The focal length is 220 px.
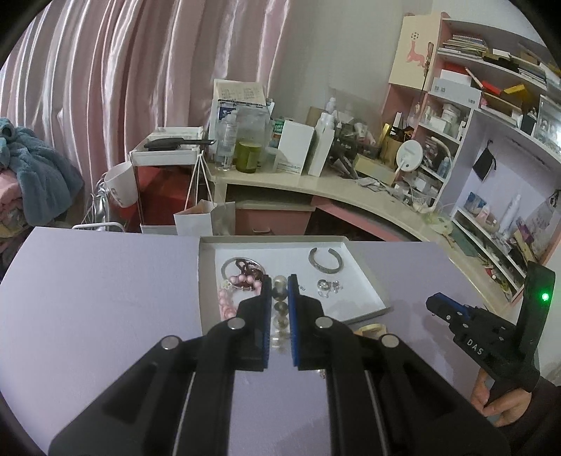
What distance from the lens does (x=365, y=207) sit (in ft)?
2.399

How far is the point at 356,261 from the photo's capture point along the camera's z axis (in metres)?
0.413

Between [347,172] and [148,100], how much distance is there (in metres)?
0.945

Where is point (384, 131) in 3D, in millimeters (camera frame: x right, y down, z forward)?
(612, -576, 1062)

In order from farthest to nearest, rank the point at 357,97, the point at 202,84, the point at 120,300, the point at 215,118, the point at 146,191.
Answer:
the point at 357,97 > the point at 202,84 > the point at 215,118 > the point at 146,191 > the point at 120,300

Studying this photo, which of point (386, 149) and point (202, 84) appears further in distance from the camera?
point (386, 149)

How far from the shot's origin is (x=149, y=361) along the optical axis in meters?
0.052

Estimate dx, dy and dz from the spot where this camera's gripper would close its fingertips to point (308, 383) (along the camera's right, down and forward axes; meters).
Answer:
(0.036, 0.157, 0.085)

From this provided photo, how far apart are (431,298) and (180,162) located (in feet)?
2.042

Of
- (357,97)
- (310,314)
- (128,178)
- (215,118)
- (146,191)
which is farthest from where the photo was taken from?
(357,97)

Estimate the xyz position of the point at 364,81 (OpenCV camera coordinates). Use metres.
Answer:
(0.462, -0.808, 0.909)

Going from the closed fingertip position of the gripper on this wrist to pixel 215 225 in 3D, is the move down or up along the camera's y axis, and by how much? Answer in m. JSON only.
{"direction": "up", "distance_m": 0.048}

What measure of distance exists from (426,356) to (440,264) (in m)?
0.346

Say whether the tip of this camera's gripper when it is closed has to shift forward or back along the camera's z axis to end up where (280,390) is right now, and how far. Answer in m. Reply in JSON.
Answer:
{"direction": "forward", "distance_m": 0.073}

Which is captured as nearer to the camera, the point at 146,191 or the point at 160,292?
the point at 160,292

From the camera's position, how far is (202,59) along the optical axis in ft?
2.172

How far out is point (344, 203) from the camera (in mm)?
799

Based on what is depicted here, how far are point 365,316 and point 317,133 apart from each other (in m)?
0.682

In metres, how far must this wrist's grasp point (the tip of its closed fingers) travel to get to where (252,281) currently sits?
0.196

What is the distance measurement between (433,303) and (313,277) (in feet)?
0.702

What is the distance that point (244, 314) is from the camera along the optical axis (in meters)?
0.085

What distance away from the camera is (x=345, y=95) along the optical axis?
0.927 m

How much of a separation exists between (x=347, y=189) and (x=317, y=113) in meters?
0.444

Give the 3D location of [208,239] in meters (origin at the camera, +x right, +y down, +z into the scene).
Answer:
(-0.122, 0.017, 0.358)

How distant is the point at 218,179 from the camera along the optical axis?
0.620 meters

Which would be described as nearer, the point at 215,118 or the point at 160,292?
the point at 160,292

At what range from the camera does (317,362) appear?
0.066 meters
